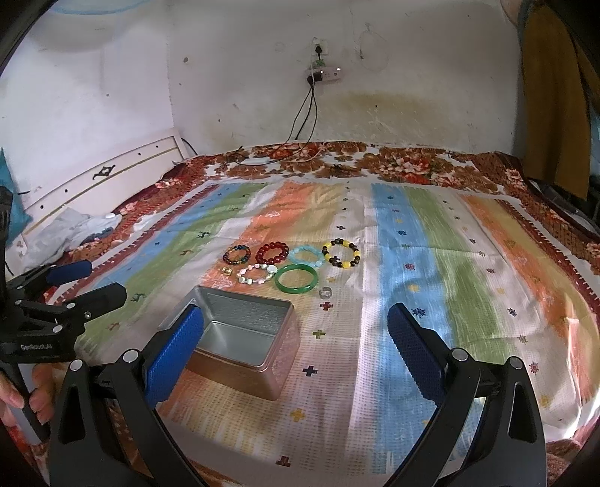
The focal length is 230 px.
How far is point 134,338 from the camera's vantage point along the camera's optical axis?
0.888ft

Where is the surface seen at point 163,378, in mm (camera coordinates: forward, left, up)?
(65, 51, -50)

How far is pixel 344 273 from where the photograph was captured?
39.1cm

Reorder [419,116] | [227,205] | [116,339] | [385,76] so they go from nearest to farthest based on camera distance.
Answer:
[116,339]
[227,205]
[385,76]
[419,116]

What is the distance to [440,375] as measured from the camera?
2.36 inches

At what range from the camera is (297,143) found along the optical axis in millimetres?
1132

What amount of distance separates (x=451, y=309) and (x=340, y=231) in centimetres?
28.8

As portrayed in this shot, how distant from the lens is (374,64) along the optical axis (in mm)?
812

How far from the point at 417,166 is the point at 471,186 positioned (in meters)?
0.257

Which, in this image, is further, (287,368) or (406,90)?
(406,90)

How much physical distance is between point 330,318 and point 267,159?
0.976 metres

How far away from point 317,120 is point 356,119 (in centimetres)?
19.7

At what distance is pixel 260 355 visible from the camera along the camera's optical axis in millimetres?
261

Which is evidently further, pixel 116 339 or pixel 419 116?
pixel 419 116

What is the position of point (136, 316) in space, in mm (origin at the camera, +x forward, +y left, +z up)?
(311, 281, -123)

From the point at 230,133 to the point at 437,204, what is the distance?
1.138m

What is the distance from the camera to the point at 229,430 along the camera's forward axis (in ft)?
0.565

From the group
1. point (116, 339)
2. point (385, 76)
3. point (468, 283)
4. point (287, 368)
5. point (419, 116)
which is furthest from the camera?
point (419, 116)

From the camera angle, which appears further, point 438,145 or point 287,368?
point 438,145

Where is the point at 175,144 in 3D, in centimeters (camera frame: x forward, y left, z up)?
(121.9, 78.8, 64.3)

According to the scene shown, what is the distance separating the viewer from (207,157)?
1195 millimetres

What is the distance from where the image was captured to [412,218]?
21.13 inches

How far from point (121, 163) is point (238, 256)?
3.232 feet
